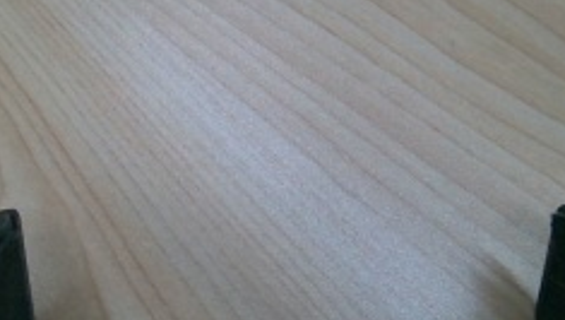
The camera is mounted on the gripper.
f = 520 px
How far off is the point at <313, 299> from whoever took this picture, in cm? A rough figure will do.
10 cm.
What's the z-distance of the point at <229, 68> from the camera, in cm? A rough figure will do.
12 cm.
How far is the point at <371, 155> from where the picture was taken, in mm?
113 mm.
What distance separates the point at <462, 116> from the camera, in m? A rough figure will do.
0.12 m.
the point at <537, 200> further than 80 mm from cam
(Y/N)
Y.
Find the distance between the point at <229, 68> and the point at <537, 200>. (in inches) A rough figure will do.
3 in.
